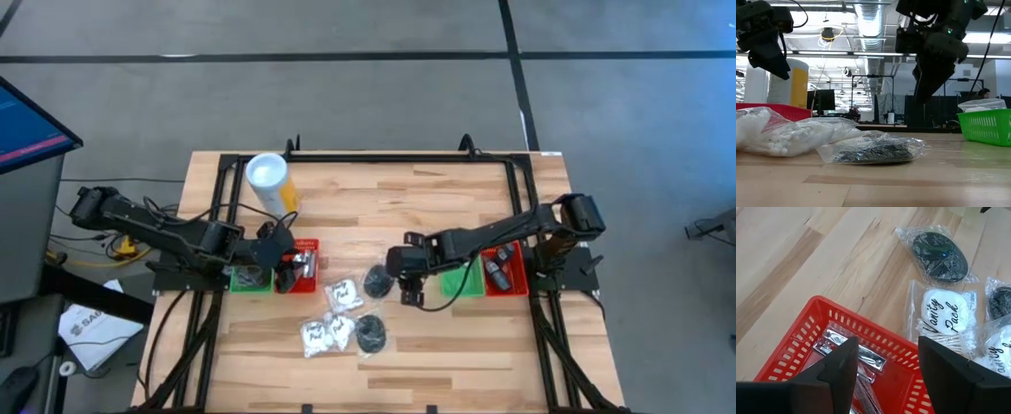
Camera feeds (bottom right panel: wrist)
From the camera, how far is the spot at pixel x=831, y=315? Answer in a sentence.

The spot at pixel x=831, y=315 sits about 19.7 centimeters away.

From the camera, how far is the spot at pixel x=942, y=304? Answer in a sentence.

The spot at pixel x=942, y=304 sits about 23.5 centimeters away.

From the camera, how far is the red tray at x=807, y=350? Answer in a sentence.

The red tray at x=807, y=350 sits about 20.8 centimeters away.

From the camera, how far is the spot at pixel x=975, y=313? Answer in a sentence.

The spot at pixel x=975, y=313 sits about 26.9 centimeters away.

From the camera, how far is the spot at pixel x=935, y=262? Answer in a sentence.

The spot at pixel x=935, y=262 sits about 28.1 centimeters away.

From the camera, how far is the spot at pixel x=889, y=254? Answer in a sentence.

The spot at pixel x=889, y=254 sits about 28.5 centimeters away.

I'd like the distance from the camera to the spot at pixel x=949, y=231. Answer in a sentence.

That's 32.1 centimeters.

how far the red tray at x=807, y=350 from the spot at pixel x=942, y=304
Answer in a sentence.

They're about 17.1 centimeters apart.

